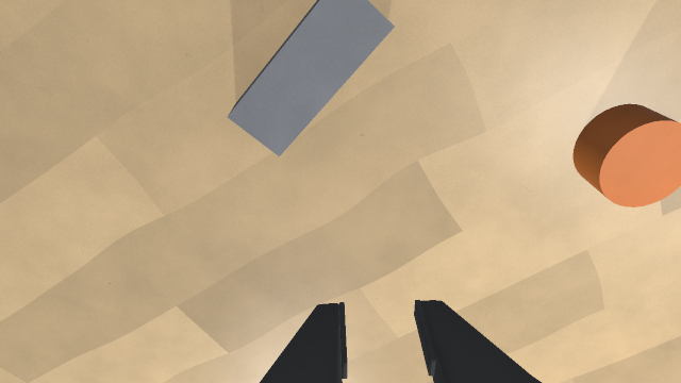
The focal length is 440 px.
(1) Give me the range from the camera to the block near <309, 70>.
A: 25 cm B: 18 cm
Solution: B
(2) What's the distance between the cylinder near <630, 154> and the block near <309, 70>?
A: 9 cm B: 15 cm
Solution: B
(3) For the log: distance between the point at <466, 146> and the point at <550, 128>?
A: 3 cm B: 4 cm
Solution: B
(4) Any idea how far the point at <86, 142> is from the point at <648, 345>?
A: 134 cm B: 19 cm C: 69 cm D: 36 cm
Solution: D
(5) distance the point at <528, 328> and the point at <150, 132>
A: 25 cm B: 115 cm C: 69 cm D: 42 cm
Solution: A
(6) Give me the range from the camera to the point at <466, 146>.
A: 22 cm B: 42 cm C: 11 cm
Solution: A
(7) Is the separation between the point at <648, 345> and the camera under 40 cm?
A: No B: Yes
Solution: B
